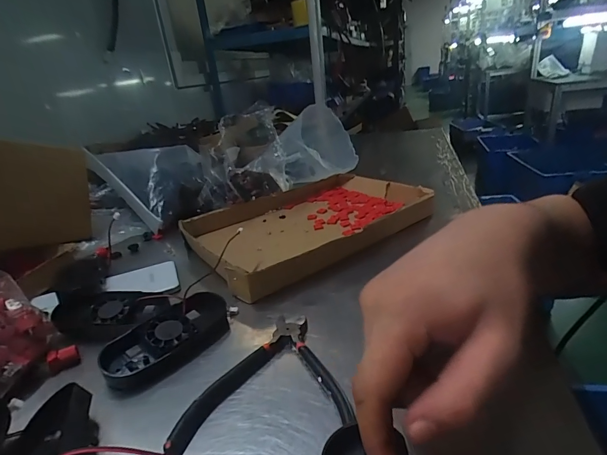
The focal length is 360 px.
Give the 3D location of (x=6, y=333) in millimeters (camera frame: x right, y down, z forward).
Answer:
(-249, 89, 303)

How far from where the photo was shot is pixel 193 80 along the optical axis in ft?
4.200

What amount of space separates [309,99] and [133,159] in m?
1.367

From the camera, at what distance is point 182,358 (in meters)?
0.311

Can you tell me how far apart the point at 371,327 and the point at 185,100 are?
4.202 ft

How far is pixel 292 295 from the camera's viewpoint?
1.260 feet

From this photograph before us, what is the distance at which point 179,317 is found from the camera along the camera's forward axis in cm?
33.7

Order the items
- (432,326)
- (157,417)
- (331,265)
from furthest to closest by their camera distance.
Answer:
(331,265), (157,417), (432,326)

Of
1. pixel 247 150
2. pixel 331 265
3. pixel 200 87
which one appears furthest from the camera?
pixel 200 87

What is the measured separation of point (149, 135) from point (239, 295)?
756mm

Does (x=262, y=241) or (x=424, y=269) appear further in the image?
(x=262, y=241)

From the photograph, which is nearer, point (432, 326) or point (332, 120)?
point (432, 326)

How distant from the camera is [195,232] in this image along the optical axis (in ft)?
1.820

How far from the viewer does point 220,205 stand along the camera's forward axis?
0.609m

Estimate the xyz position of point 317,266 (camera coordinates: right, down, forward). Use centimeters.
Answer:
(1.6, 4.5, 41.6)

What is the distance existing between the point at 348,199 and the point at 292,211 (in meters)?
0.098

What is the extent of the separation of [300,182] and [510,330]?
63.5 centimetres

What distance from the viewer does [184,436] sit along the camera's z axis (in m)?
0.237

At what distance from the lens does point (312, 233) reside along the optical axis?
51.9cm

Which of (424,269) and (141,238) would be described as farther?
(141,238)

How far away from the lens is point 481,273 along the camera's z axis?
17.3 cm

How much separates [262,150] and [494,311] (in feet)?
3.223

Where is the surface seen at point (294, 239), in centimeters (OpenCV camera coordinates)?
(-1.3, 1.7, 50.5)
